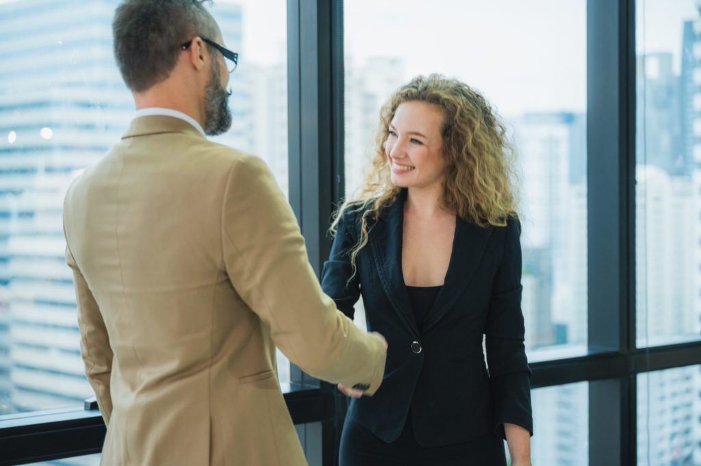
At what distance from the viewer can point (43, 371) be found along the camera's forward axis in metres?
2.04

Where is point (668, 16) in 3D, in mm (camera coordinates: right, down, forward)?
(1434, -979, 2844)

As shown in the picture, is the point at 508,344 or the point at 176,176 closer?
the point at 176,176

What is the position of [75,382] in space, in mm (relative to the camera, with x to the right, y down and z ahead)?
(-914, 496, 2096)

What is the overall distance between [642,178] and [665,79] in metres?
0.46

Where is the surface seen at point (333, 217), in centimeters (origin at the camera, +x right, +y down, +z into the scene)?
(-7, -6, 239)

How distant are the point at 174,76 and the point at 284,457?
767 millimetres

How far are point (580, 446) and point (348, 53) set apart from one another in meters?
2.10

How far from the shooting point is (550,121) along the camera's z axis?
289cm

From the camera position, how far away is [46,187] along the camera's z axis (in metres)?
2.04

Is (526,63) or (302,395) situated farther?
(526,63)

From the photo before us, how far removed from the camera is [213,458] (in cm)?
118

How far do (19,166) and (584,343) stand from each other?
8.18 ft

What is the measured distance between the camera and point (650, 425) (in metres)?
2.92

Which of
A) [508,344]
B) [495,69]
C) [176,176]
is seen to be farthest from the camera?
[495,69]

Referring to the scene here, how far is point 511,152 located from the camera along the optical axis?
2.07 metres

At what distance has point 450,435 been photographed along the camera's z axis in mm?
1683

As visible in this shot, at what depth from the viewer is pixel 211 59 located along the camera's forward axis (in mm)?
1213

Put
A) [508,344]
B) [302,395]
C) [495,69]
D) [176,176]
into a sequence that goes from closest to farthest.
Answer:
[176,176], [508,344], [302,395], [495,69]

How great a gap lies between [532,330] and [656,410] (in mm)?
706

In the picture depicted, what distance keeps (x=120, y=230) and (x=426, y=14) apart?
187 centimetres

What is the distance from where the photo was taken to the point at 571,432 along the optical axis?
9.75ft

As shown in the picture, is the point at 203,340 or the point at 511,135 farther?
the point at 511,135
